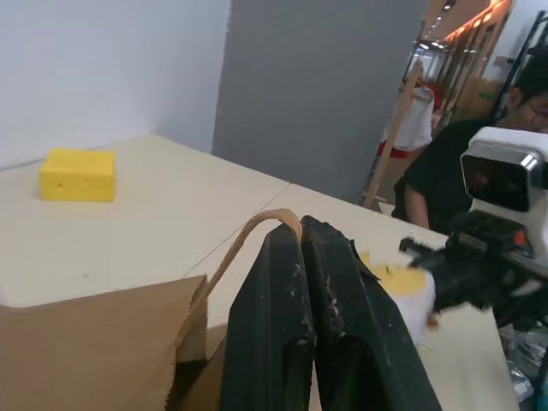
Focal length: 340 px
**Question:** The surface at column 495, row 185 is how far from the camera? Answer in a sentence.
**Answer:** From where the picture was taken, the surface at column 495, row 185 is about 204 mm away.

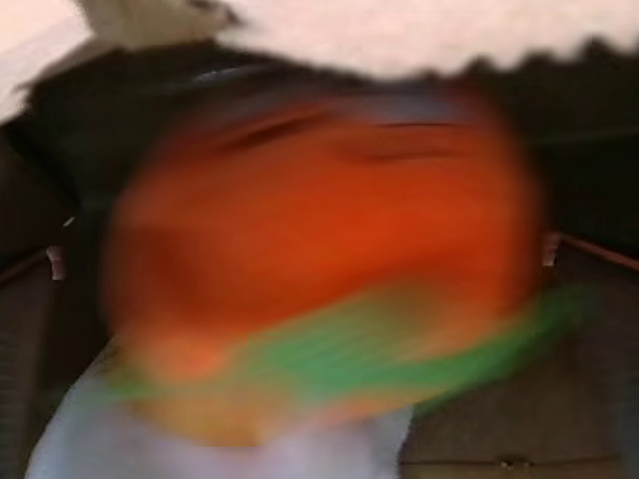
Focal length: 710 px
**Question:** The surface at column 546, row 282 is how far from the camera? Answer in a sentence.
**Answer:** From where the picture was taken, the surface at column 546, row 282 is about 98 mm away.

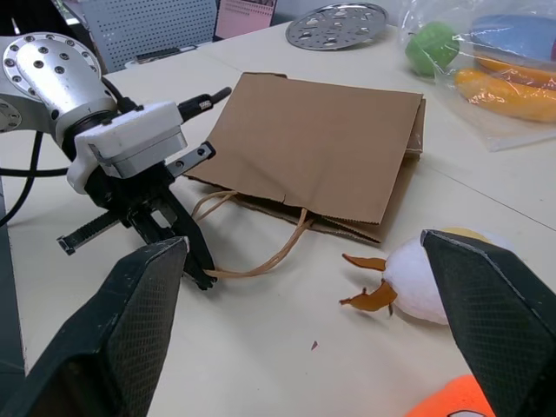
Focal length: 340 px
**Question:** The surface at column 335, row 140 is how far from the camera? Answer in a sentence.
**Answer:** From where the picture was taken, the surface at column 335, row 140 is about 334 mm away.

